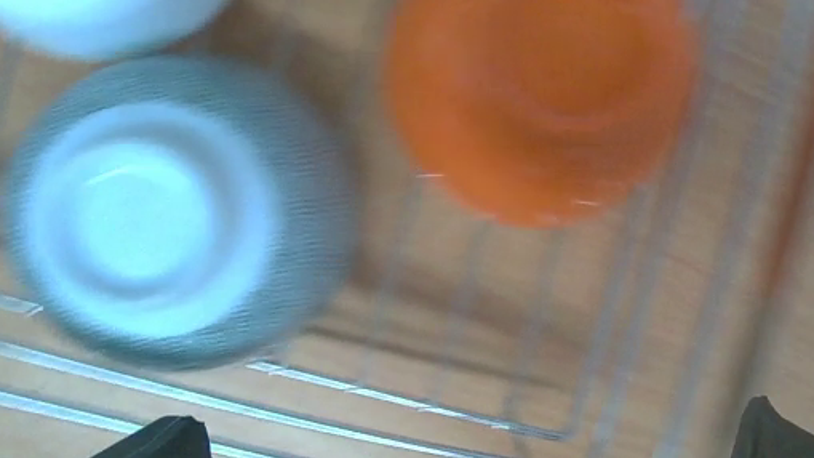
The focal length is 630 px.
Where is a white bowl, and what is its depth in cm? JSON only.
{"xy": [179, 208], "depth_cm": 18.0}
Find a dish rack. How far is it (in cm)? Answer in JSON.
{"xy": [525, 394], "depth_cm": 27.8}
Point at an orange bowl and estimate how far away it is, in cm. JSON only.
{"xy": [542, 58], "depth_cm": 18.9}
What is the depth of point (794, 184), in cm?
29.0
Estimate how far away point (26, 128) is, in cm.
24.6
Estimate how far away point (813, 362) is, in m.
0.295
